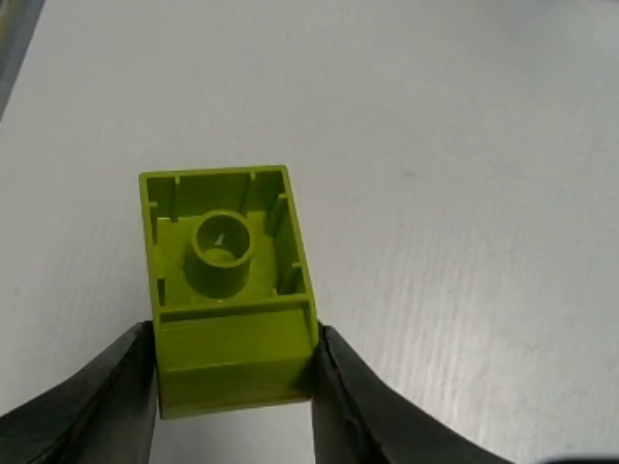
Estimate the real-world distance between pixel <123, 129> and pixel <376, 193>. Use cm.
Approx. 12.7cm
Depth difference? pixel <123, 129> vs. pixel <392, 424>. Use cm.
Approx. 23.4cm
Estimate the real-world distance between pixel <80, 230> and pixel <397, 412>. Use cm.
Approx. 24.6cm
Let me know the depth of pixel <579, 5>. Use cm.
Approx. 34.9cm
Determine whether pixel <376, 193> is located at a distance greater than 20cm from the camera.
Yes
I want to know how far pixel <226, 441> is from the camera. Use cm.
Approx. 28.0cm
Quick check: how far is pixel <392, 424> from pixel <226, 441> in cm?
Approx. 20.6cm
